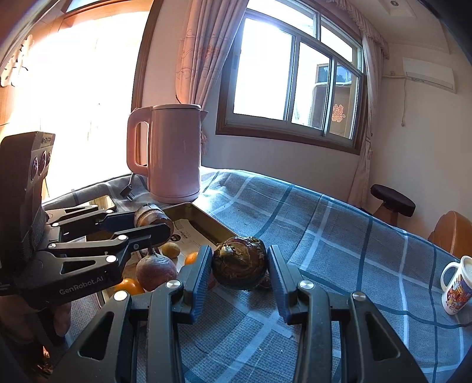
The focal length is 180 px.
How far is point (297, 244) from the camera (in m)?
0.311
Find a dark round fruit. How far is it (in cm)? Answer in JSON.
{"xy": [239, 265], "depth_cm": 10.8}
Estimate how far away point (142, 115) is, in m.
0.335
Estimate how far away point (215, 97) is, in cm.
100.4
